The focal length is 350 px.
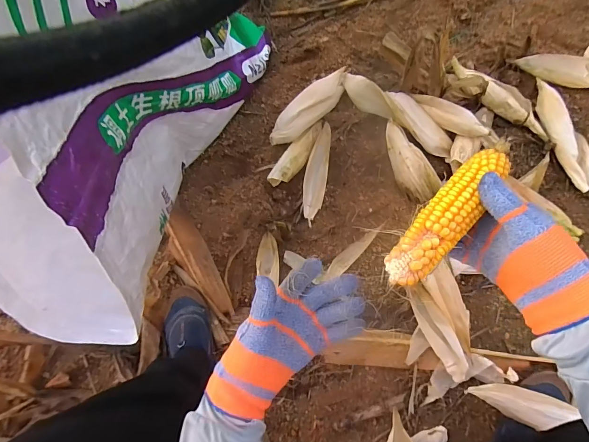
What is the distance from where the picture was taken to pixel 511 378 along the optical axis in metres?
0.594

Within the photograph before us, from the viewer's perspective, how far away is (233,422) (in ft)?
1.084

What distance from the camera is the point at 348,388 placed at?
0.657 metres

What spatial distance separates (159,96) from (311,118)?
13.11 inches

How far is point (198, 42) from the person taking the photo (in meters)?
0.662

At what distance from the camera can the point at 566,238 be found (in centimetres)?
24.0

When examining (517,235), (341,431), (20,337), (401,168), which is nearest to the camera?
(517,235)

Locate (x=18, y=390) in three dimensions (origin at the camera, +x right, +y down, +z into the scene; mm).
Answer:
(-464, 288, 640)

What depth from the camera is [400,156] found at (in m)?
0.795

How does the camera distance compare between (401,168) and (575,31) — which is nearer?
(401,168)

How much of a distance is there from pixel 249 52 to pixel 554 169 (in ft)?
2.523

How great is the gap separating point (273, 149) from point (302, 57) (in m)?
0.284

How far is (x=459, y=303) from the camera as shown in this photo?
2.062 feet

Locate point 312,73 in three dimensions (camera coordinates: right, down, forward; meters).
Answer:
(0.050, -0.372, 0.872)

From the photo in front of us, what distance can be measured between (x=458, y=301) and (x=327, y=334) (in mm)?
389

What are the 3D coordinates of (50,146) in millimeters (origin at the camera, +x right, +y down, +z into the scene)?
(-256, -79, 396)

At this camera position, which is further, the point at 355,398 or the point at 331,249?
the point at 331,249

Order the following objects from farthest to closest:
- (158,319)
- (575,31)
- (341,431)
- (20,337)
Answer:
(575,31) > (158,319) > (341,431) > (20,337)

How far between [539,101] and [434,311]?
1.866 ft

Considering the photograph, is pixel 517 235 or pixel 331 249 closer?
pixel 517 235

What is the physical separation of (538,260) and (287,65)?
2.733ft

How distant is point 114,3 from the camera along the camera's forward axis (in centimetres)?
48.8

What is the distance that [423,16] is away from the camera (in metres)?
0.924
